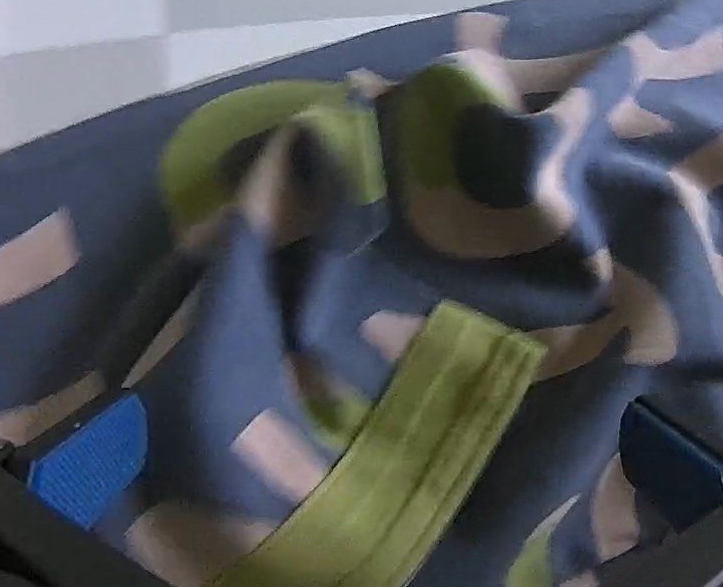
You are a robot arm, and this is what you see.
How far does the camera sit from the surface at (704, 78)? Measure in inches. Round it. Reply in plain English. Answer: In camera coordinates, the surface at (704, 78) has a depth of 10 inches.
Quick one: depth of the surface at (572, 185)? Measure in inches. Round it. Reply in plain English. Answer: Measured from the camera, the surface at (572, 185) is 8 inches away.
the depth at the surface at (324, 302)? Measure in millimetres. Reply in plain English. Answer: The z-distance from the camera to the surface at (324, 302) is 193 millimetres.
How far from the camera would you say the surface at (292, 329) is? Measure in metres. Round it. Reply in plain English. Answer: The depth of the surface at (292, 329) is 0.19 metres.
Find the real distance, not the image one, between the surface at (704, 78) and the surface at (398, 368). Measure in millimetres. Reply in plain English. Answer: The surface at (704, 78) and the surface at (398, 368) are 162 millimetres apart.
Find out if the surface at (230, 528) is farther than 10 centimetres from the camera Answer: Yes
